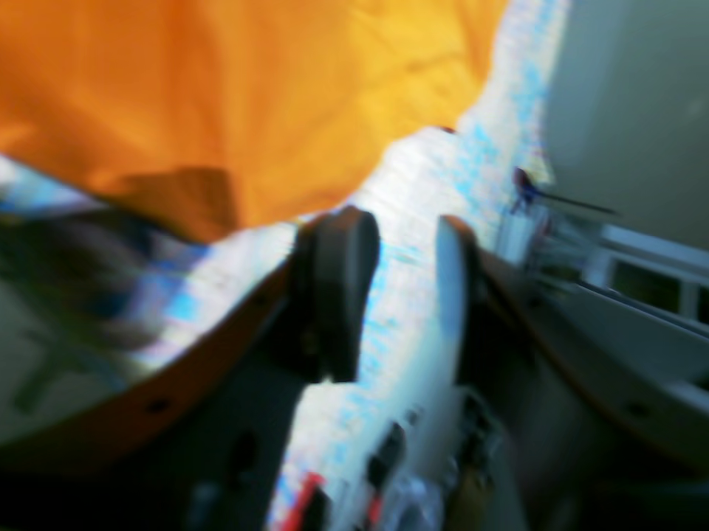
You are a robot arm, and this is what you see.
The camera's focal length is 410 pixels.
What is the distance between the camera and the spot at (326, 406)? Use centimetres. Number only.
=> 33.1
What is the distance between the camera and the spot at (273, 251)? Use centimetres. Number only.
=> 21.8
What is the distance between the camera and the spot at (238, 241)? Use centimetres. Number only.
=> 20.1
What is the distance between the camera and the spot at (406, 254)? Use centimetres. Number only.
=> 34.5
What is the distance between the camera and the spot at (413, 250)? Use centimetres. Number only.
=> 35.4
